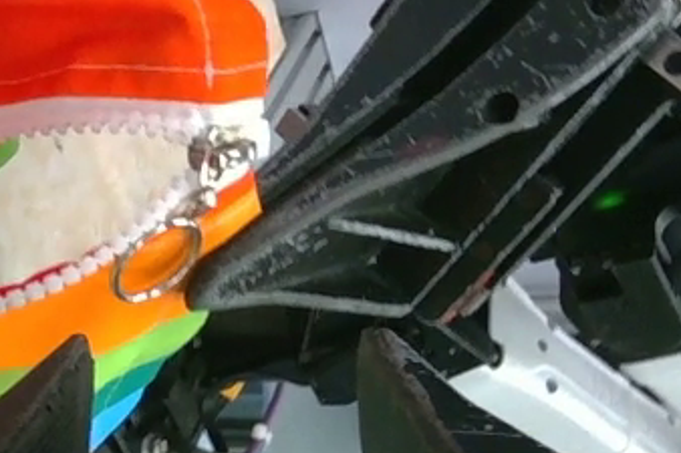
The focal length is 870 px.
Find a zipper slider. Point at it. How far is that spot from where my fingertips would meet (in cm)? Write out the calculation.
Where the fingertips would meet: at (231, 351), depth ≈ 14.9 cm
Zipper slider: at (220, 147), depth ≈ 17.3 cm
Forward = object depth - fingertip depth = 17.3 - 14.9 = 2.4 cm
Right of the fingertips ≈ -0.2 cm
Down from the fingertips ≈ -3.7 cm
Distance = sqrt(forward^2 + right^2 + down^2) = sqrt(2.4^2 + (-0.2)^2 + (-3.7)^2) = 4.4 cm
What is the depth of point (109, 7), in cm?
16.3
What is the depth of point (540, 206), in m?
0.218
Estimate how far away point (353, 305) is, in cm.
22.2
